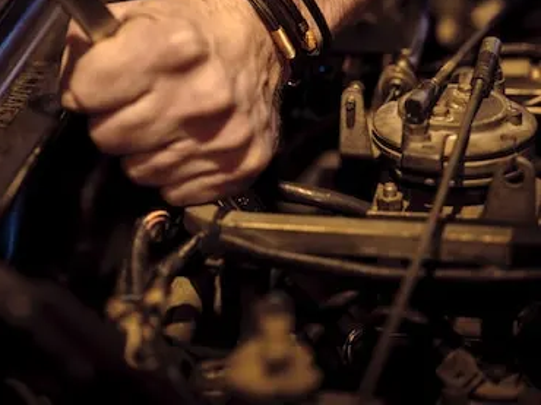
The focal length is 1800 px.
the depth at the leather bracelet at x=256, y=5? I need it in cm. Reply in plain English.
97.8 centimetres or so.
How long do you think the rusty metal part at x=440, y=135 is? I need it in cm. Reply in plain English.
close to 8.5 centimetres
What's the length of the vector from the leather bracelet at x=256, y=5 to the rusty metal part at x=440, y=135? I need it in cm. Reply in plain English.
Roughly 12.1 centimetres.
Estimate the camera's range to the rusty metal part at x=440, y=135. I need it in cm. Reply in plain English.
Around 94.2 centimetres.
